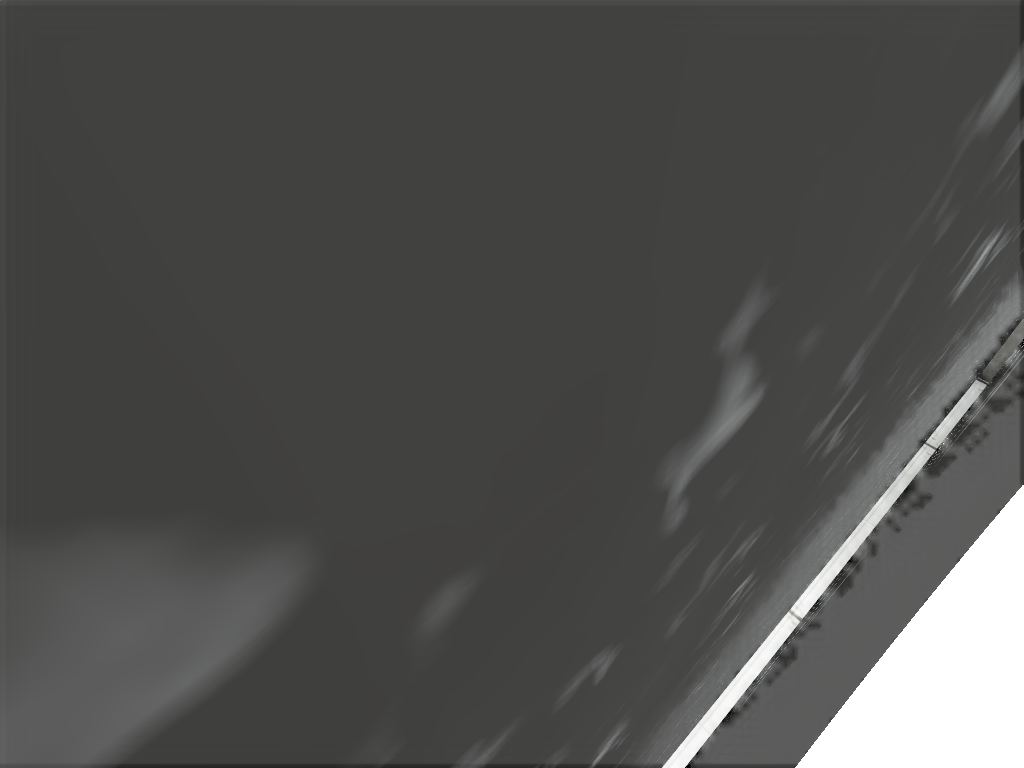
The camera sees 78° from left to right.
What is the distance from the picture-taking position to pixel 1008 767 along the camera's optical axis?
1623 mm

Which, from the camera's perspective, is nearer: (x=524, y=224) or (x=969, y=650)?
(x=524, y=224)

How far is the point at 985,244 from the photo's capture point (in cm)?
31.7

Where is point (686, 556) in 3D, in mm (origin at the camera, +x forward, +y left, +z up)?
(216, -60, -59)

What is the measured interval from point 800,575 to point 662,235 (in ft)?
3.542

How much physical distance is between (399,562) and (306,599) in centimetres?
1.3

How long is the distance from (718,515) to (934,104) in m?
0.135

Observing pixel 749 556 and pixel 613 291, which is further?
pixel 749 556

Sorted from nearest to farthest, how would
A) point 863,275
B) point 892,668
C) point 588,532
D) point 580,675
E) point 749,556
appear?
point 588,532, point 863,275, point 580,675, point 749,556, point 892,668

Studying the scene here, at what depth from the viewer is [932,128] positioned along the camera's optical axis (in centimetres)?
13.8

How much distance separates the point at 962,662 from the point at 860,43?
226.8 cm

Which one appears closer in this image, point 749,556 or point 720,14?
point 720,14

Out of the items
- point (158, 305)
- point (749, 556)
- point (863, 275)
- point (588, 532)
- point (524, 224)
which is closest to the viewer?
point (158, 305)

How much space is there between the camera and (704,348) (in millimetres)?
114

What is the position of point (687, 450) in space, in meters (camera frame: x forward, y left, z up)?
(0.144, -0.040, -0.015)

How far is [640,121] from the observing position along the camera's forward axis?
2.52 inches

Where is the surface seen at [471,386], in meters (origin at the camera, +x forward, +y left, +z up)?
(0.069, 0.004, 0.000)

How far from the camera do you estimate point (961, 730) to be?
5.521 feet

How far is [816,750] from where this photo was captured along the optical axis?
5.465ft

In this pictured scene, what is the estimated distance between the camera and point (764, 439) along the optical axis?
19.9 centimetres

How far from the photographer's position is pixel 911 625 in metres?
1.869

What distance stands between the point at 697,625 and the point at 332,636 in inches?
12.91
